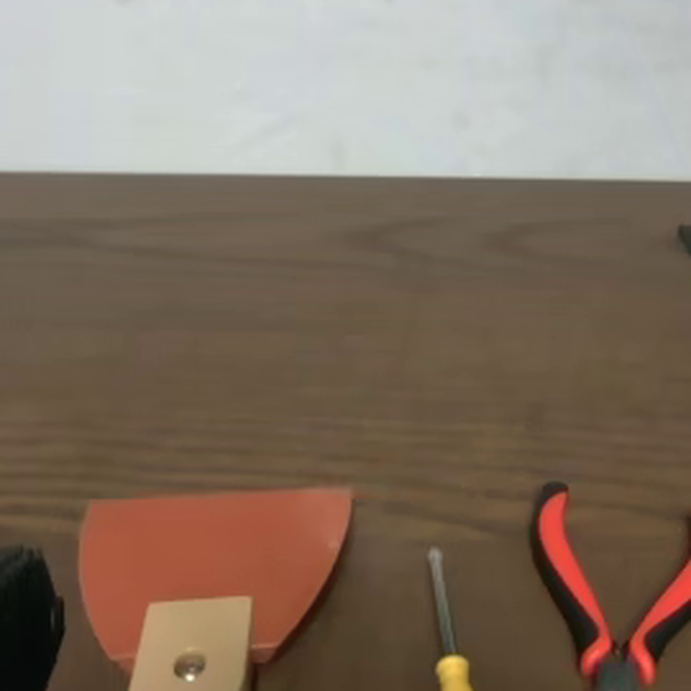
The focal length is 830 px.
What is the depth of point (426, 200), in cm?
59.8
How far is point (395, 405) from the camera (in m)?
0.394
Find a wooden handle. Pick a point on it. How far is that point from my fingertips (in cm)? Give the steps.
Where the fingertips would meet: pixel (459, 600), depth: about 9.5 cm
Wooden handle: pixel (190, 671), depth: about 25.8 cm
Ahead = object depth - fingertip depth = 25.8 - 9.5 = 16.3 cm
Right of the fingertips: about -8.6 cm
Down from the fingertips: about 8.0 cm
Distance = sqrt(ahead^2 + right^2 + down^2) = sqrt(16.3^2 + (-8.6)^2 + 8.0^2) = 20.1 cm
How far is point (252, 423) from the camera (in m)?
0.381
